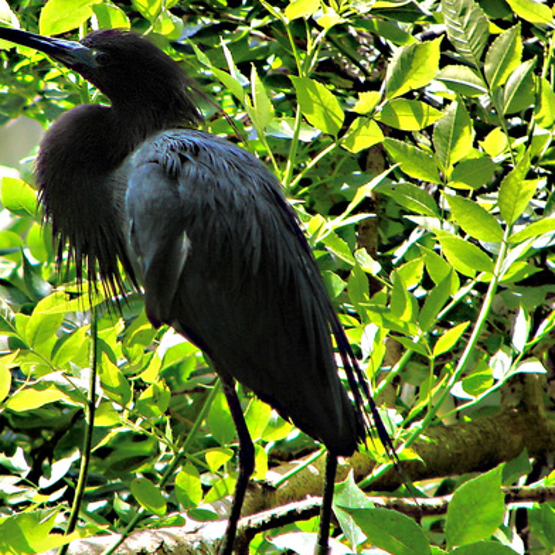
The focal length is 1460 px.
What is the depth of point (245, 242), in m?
0.971
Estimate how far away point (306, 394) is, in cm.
94.2
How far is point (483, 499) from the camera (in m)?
0.739
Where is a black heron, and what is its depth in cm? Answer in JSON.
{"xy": [196, 249], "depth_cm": 96.6}
